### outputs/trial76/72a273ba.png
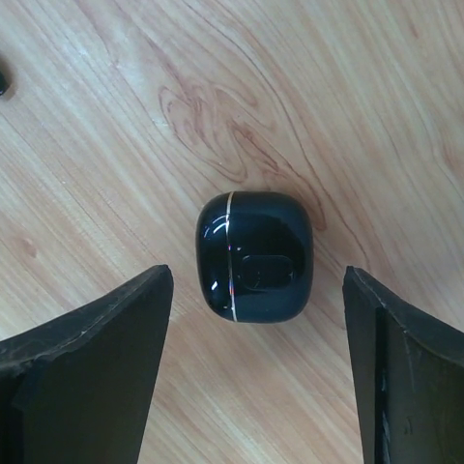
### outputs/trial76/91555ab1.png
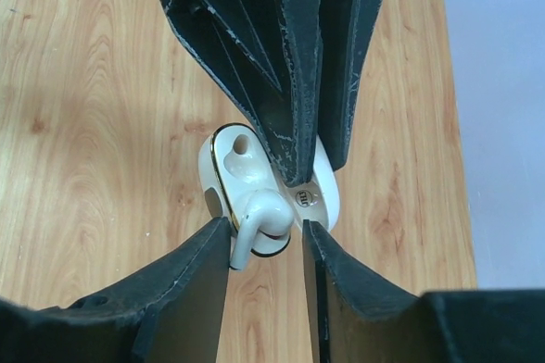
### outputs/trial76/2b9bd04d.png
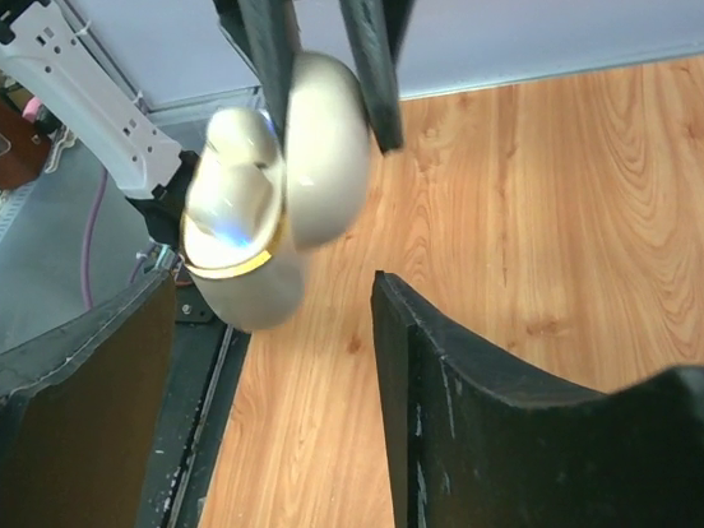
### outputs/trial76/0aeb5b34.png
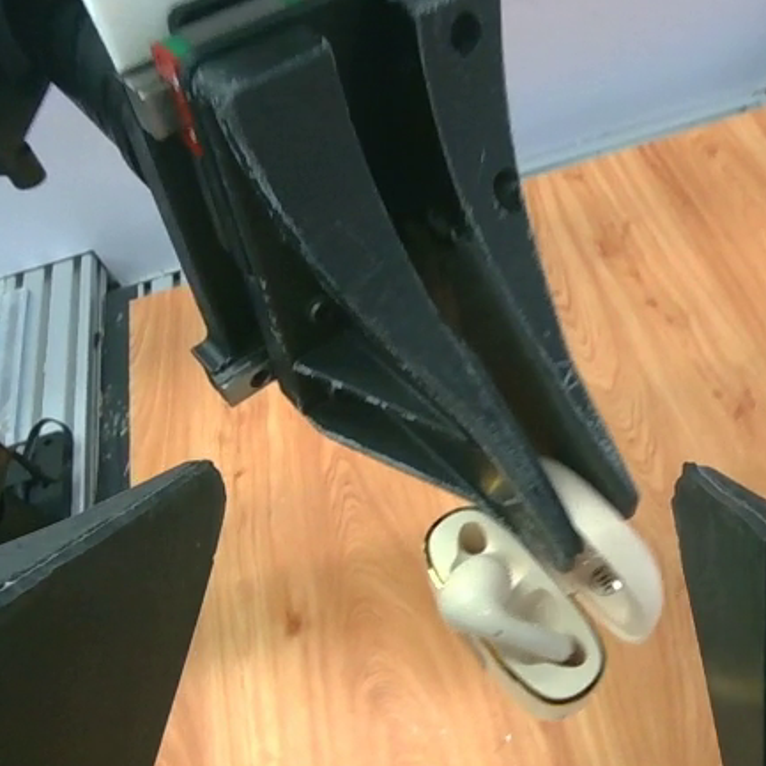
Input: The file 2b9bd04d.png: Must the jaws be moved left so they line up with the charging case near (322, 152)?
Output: No
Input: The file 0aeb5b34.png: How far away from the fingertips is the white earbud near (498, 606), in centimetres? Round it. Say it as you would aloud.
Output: Four centimetres
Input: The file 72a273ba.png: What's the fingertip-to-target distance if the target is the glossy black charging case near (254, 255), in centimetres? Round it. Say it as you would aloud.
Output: One centimetre
